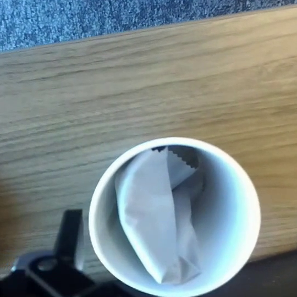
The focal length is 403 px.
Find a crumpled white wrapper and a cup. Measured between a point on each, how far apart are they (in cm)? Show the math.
Crumpled white wrapper: at (149, 214), depth ≈ 22.5 cm
Cup: at (232, 221), depth ≈ 23.5 cm
Offset across the image ≈ 4.9 cm
Depth offset = 23.5 - 22.5 = 1.0 cm
Total distance = √(offset across the image² + depth offset²) = √(4.9² + 1.0²) = 5.0 cm
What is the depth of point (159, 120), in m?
0.308
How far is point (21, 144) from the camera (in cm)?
32.0
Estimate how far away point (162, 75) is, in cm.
30.0
